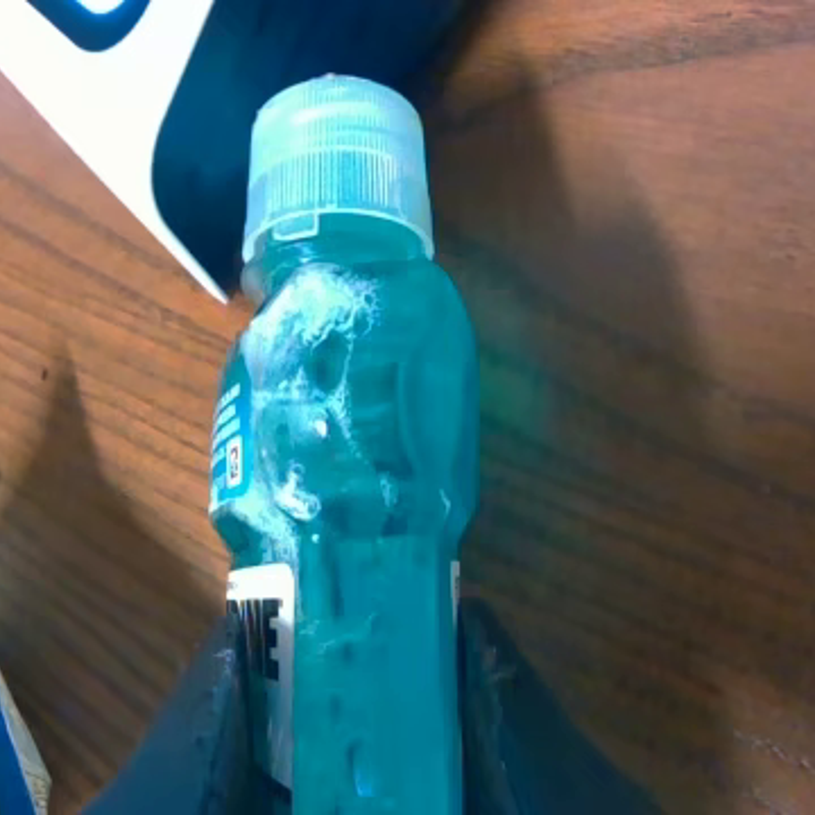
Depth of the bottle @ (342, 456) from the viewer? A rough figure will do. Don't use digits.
Three inches.
